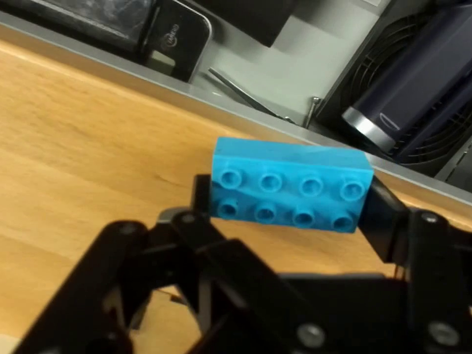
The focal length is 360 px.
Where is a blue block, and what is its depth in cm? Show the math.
Pixel: (289, 185)
Opposite edges: (212, 177), (366, 192)
Size in pixels = sqrt((366 - 212)**2 + (192 - 177)**2) = 155 px
Physical size ~ 6.3 cm
Distance from the camera = focal length * physical size / size in pixels = 360 * 6.3 / 155 = 14.6 cm
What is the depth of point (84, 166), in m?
0.20
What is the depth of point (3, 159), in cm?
20.4
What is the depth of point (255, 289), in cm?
8.1
